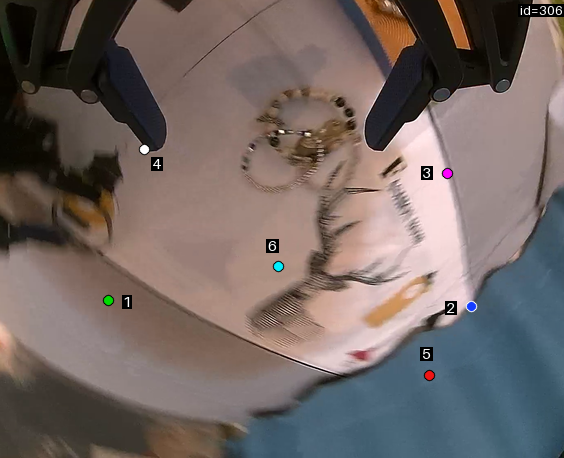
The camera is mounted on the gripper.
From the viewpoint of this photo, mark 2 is thirty-nine centimetres away.
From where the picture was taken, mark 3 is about twenty-four centimetres away.
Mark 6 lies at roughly twenty-five centimetres from the camera.
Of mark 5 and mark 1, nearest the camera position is mark 1.
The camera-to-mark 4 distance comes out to sixteen centimetres.
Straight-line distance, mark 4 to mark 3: thirty centimetres.
